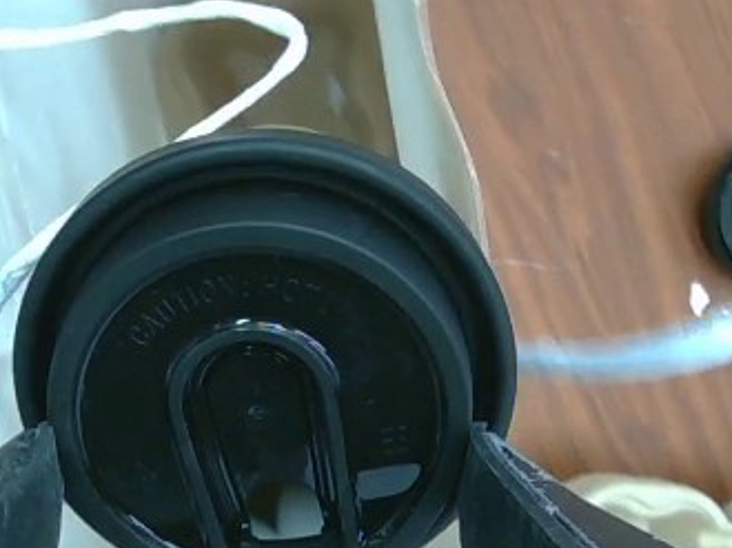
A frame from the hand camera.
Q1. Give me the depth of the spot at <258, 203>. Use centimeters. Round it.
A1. 14 centimeters

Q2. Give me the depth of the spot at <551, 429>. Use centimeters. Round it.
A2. 52 centimeters

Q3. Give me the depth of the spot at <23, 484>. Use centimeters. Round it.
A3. 11 centimeters

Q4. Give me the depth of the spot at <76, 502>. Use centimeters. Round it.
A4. 14 centimeters

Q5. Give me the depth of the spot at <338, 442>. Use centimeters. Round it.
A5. 14 centimeters

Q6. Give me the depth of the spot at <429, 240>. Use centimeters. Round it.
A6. 15 centimeters

